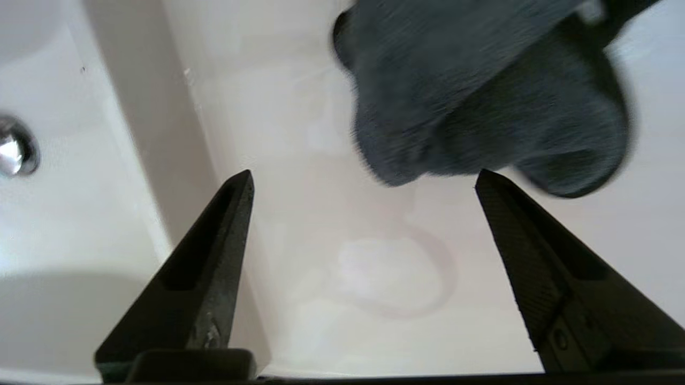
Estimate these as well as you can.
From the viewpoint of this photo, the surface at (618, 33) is 17 centimetres away.
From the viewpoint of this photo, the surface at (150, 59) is 24 centimetres away.
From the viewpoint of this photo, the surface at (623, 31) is 17 centimetres away.
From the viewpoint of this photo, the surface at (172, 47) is 25 centimetres away.
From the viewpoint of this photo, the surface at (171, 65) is 25 centimetres away.
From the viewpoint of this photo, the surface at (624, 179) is 19 centimetres away.
